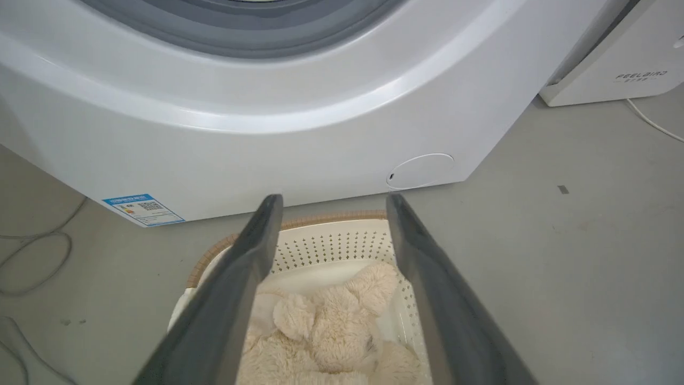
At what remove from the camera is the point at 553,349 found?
1.269 ft

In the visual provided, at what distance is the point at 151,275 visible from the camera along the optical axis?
0.46 metres

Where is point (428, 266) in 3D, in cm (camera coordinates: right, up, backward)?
(2.4, -2.2, -7.1)

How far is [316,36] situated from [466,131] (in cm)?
24.3

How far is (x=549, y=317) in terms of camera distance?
41.0cm

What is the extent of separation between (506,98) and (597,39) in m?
0.41

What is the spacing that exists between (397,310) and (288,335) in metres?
0.19

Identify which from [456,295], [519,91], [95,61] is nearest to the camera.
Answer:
[456,295]

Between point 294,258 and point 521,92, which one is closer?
point 521,92

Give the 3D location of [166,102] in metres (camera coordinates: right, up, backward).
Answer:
(-0.178, 0.086, -0.268)

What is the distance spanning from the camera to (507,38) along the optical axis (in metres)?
0.24

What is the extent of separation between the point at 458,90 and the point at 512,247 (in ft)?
1.11

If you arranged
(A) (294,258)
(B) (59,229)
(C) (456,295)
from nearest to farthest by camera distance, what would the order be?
(C) (456,295) < (A) (294,258) < (B) (59,229)

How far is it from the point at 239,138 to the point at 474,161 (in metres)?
0.37

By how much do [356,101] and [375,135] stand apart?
0.187 ft

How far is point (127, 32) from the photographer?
8.17 inches

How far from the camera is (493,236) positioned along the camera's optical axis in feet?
1.58

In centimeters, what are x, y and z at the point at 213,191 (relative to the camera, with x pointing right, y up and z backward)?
(-19.2, -0.9, -39.9)

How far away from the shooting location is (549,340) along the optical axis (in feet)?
1.29

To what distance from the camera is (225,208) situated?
1.489 feet

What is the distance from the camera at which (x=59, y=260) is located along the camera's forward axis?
18.56 inches

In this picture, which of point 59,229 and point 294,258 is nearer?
point 294,258

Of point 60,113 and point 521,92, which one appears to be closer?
point 60,113
